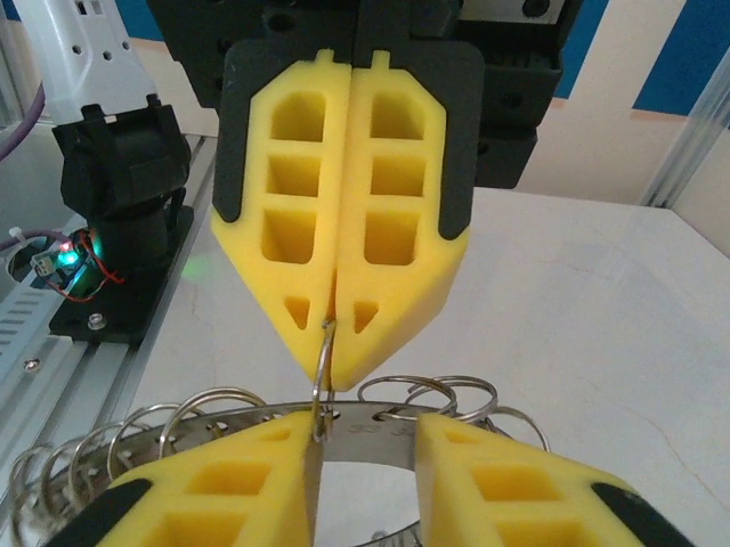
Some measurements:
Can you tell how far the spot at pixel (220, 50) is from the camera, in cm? 11.1 centimeters
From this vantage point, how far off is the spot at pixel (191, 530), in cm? 6.0 centimeters
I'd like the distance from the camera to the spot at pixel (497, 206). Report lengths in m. 0.634 meters
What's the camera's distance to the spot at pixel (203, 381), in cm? 33.3 centimeters
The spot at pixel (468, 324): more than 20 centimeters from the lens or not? Yep
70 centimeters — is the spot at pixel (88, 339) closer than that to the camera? Yep
